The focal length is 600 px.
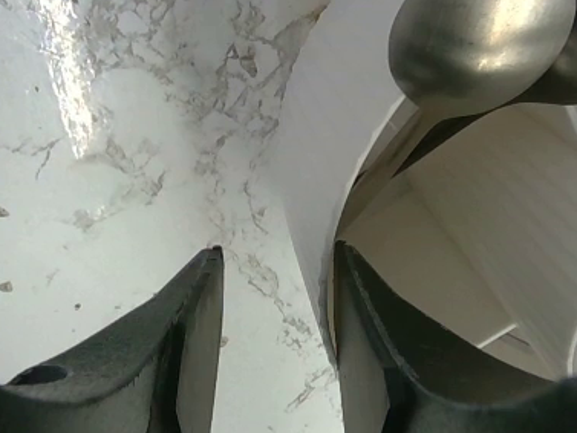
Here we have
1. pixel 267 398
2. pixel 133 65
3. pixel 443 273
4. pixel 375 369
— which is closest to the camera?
pixel 375 369

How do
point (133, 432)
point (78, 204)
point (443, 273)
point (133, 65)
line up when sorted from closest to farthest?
point (133, 432)
point (443, 273)
point (133, 65)
point (78, 204)

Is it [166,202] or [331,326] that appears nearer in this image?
[331,326]

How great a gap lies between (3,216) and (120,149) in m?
0.049

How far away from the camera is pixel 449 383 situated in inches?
2.84

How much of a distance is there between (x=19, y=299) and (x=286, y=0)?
0.149 metres

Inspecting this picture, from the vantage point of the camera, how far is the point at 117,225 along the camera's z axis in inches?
8.66

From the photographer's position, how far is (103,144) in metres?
0.203

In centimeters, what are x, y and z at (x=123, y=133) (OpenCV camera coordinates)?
(-5.6, -2.8, 20.2)

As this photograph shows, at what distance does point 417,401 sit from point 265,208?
167 mm

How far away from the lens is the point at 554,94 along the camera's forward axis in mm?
121

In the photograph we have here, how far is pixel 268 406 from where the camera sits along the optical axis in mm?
283

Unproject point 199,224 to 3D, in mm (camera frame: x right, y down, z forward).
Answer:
(-33, 3, 226)

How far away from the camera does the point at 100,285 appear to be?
0.232m

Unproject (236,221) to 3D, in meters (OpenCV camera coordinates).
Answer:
(-0.020, 0.002, 0.228)

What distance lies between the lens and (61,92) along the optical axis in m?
0.191

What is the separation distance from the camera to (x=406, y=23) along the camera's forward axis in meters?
0.109

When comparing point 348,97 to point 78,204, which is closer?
point 348,97

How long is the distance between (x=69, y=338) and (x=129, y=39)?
0.125 meters

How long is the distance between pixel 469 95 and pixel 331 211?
0.036 m

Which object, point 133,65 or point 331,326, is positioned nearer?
point 331,326

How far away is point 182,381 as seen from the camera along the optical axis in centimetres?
8.5
